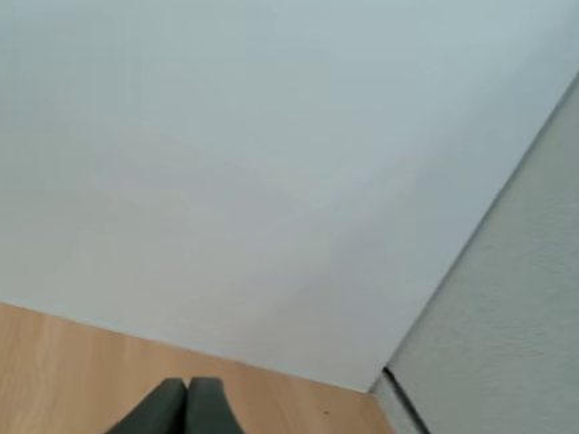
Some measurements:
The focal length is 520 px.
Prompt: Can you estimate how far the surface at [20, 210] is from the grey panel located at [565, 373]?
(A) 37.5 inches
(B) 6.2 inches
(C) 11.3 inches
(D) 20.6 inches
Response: D

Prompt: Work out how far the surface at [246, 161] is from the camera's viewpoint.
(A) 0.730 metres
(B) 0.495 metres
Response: B

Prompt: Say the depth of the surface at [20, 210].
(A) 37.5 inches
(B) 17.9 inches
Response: B

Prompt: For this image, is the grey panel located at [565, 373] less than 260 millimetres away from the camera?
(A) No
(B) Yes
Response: A

